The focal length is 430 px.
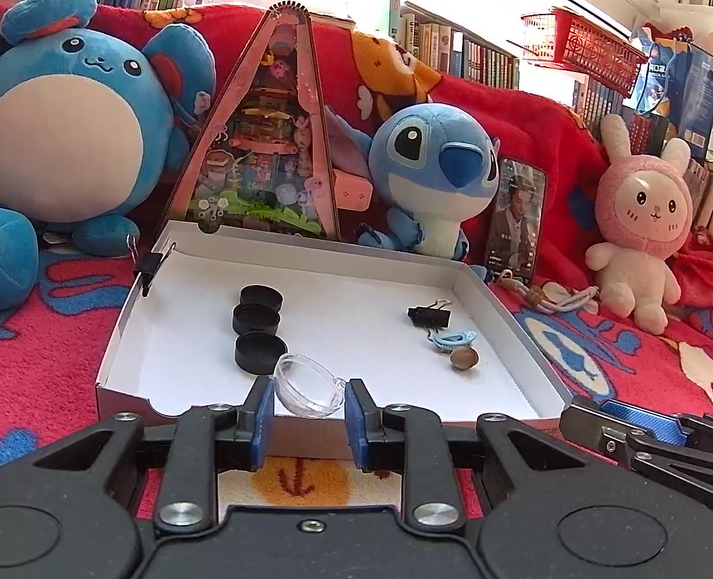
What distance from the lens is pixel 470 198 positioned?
43.2 cm

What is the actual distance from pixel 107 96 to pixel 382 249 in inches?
11.35

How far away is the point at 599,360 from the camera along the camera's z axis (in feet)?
1.355

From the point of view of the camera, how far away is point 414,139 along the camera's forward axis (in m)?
0.404

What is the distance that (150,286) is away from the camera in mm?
292

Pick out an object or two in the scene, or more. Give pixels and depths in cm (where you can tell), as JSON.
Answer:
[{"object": "black binder clip", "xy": [429, 316], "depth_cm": 37.9}, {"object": "clear plastic dome lid", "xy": [309, 391]}, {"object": "triangular diorama", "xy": [261, 132], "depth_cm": 37.6}, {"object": "shallow white box", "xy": [506, 319], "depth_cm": 37.4}, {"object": "light blue clip", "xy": [454, 339], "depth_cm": 35.8}]

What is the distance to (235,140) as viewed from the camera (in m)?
0.376

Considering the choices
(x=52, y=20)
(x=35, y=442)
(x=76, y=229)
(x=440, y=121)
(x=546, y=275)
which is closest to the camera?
(x=35, y=442)

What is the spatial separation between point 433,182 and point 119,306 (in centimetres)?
30.3

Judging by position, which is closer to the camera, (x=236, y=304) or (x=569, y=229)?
(x=236, y=304)

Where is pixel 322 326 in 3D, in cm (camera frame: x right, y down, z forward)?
(-2.6, 2.9, 34.0)

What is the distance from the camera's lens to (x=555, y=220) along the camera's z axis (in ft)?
1.950

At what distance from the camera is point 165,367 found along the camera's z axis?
24.6 centimetres

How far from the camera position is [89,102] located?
27.1cm

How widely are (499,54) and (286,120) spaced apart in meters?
0.379

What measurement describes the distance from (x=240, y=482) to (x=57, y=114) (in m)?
0.295

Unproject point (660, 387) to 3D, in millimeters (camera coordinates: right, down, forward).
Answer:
(353, 112, 400)

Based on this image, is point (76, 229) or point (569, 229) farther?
point (569, 229)
